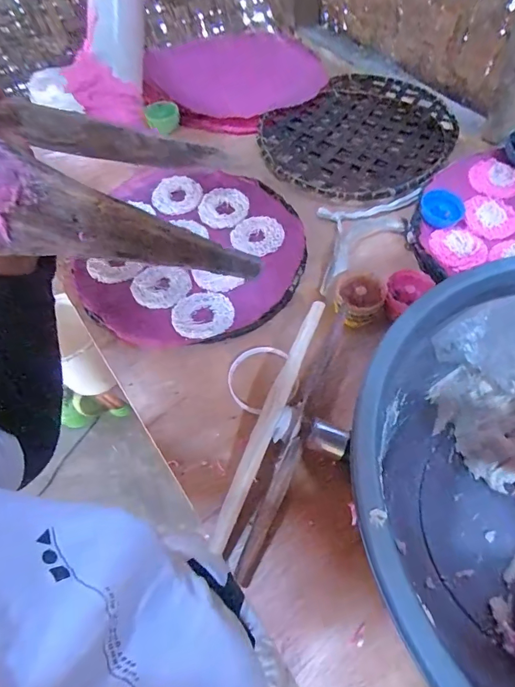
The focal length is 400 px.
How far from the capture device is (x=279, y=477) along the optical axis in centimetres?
40.0

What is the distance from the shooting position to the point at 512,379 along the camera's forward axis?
1.235ft

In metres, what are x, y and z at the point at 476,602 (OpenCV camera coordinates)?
(0.206, 0.242, 0.349)

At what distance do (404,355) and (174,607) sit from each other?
0.266 metres

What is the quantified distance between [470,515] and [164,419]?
0.356m

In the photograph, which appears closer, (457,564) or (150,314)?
(457,564)

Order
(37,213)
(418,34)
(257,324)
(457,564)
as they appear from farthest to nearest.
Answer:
(418,34) → (257,324) → (457,564) → (37,213)

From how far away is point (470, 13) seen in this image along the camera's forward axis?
83.2 centimetres

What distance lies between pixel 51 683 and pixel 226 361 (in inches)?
14.05

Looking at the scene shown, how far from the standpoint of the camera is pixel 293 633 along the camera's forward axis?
1.171ft

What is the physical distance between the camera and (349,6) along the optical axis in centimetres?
104.3

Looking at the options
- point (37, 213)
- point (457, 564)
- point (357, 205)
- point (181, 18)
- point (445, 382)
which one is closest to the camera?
point (37, 213)

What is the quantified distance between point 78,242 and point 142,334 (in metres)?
0.350

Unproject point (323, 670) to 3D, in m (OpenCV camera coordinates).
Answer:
(0.059, 0.289, 0.338)

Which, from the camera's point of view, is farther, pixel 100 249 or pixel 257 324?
pixel 257 324

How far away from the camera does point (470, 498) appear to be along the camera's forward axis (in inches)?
15.95

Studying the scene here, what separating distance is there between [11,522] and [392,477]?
1.121 ft

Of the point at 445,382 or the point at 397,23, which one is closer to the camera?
the point at 445,382

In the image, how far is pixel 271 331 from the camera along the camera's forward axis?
1.770ft

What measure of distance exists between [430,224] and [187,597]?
1.766 feet

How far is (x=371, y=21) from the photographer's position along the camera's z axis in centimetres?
101.1

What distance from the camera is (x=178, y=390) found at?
1.671 ft

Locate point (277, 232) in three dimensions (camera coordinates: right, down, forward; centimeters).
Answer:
(3.3, -16.7, 62.5)
